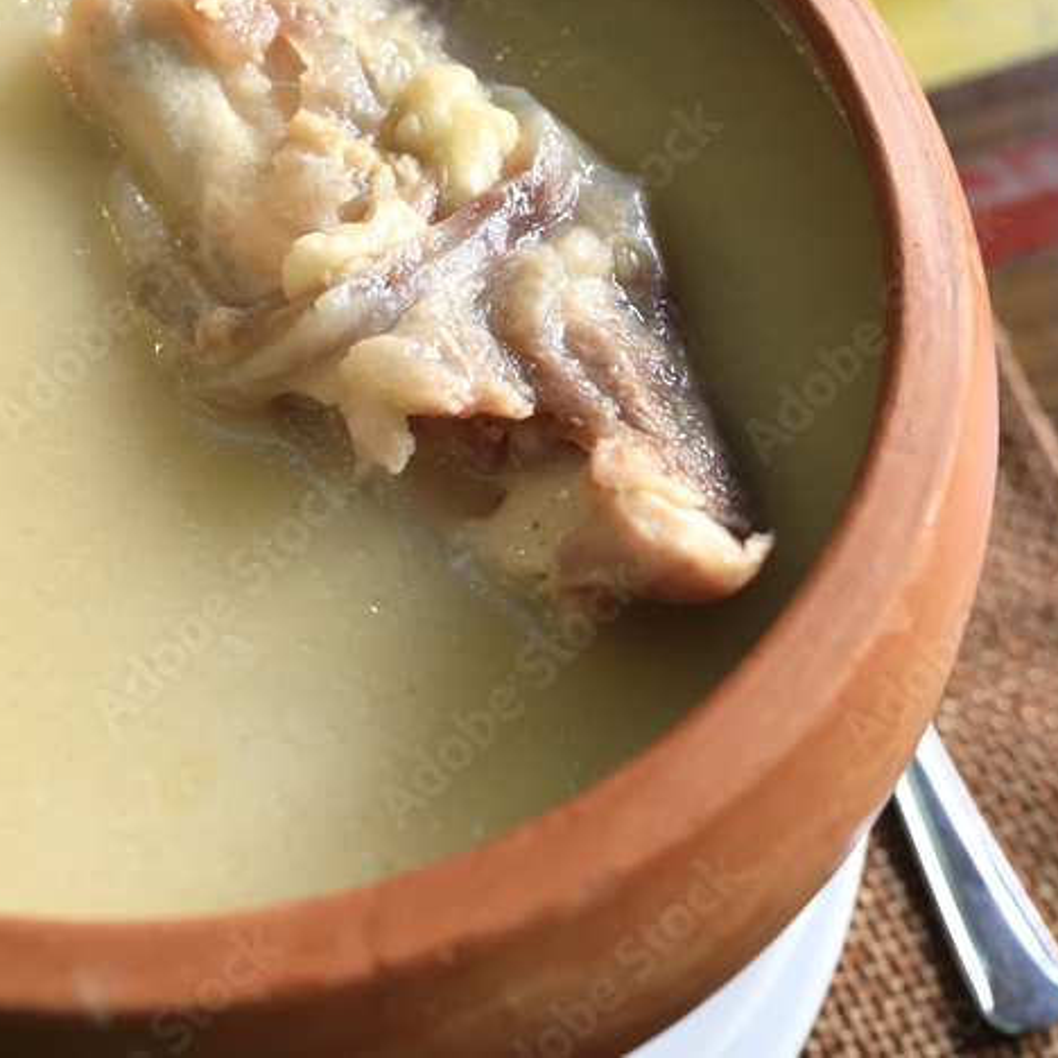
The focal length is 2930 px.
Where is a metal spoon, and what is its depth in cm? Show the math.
Position in the image: (982, 900)
Edges: (916, 747), (1043, 1025)
Size in the image = √((1043 − 916)² + (1025 − 747)²) = 306 px
Actual size ≈ 4.0 cm
Depth = focal length × actual size ÷ size in the image = 2930 × 4.0 ÷ 306 = 38.3 cm
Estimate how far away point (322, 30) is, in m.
0.354
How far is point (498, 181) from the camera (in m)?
0.341
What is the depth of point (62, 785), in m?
0.306
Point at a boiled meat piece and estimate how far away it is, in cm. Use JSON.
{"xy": [405, 247], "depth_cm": 33.3}
